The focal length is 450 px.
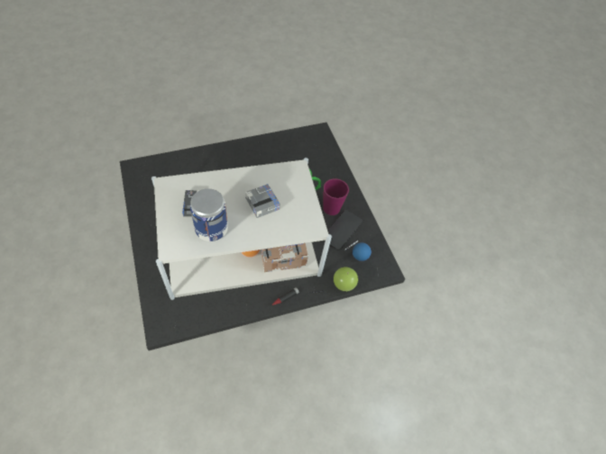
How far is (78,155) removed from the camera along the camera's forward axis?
2.336 meters

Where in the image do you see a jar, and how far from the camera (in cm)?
[209,214], 106.9 cm

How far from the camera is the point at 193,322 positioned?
127.6 cm

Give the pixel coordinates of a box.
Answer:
[262,201]

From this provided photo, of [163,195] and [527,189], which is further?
[527,189]

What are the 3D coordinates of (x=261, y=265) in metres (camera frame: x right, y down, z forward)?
(-0.126, 0.118, 1.379)

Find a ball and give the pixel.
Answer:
[362,251]

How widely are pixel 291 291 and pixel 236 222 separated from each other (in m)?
0.282

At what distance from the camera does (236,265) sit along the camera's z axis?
1371mm

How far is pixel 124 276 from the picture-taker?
6.494 ft

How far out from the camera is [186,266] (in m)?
1.354

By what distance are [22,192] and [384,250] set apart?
1.829 metres

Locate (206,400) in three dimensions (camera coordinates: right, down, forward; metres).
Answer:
(-0.376, 0.673, 1.729)

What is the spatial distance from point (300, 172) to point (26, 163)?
1.736 metres

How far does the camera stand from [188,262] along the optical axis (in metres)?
1.361

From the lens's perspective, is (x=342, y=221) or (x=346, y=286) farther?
(x=342, y=221)

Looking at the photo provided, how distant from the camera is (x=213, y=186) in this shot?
1.267 m

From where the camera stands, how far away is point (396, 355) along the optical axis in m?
1.900

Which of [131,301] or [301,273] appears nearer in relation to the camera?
[301,273]

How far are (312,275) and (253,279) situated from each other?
0.181 meters
